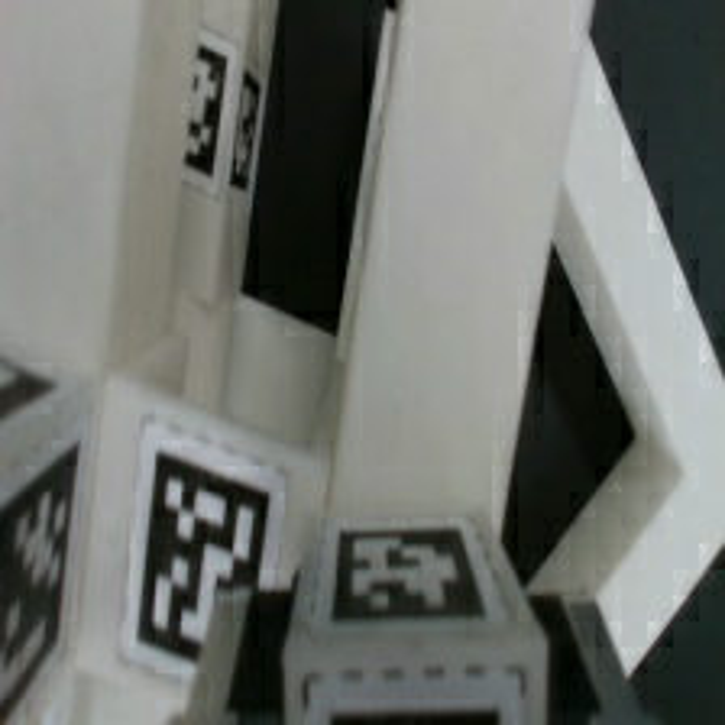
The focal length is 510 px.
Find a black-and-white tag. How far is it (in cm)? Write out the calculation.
Location: (208, 516)
Edges: (135, 546), (273, 560)
Apparent size = sqrt((273 - 135)^2 + (560 - 546)^2) = 139 px
Physical size: about 2.4 cm
Distance = focal length * physical size / apparent size = 510 * 2.4 / 139 = 8.8 cm
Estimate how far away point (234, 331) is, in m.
0.18
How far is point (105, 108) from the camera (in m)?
0.08
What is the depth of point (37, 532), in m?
0.07
